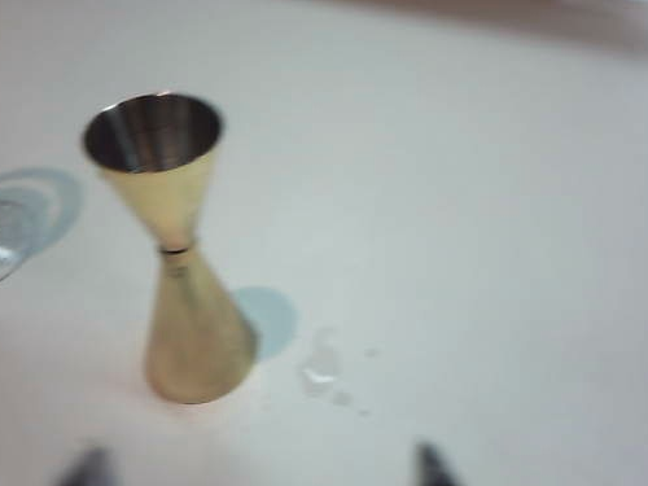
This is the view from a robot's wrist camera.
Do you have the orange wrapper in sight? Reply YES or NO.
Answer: NO
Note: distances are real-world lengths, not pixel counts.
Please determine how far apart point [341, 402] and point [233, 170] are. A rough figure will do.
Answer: Approx. 0.17m
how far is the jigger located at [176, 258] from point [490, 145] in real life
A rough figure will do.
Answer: Approx. 0.24m
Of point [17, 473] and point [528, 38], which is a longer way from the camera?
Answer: Point [528, 38]
